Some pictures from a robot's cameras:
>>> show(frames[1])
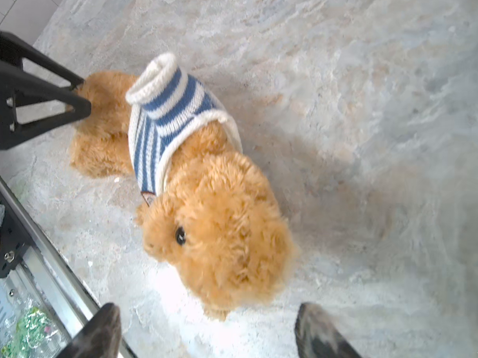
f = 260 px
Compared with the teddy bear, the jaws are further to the right in the image.
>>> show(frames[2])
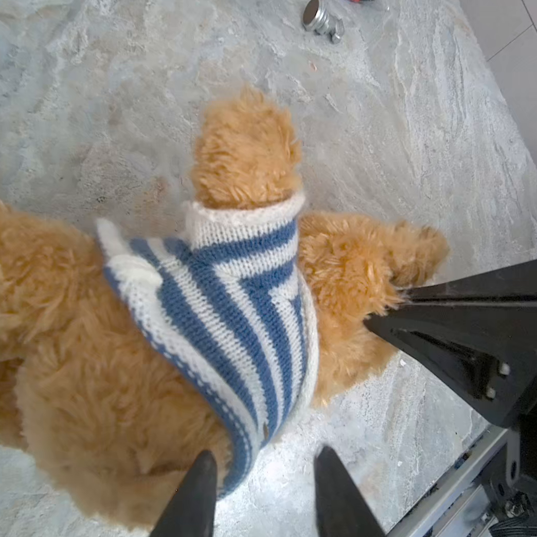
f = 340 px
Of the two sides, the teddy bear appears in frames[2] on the left.
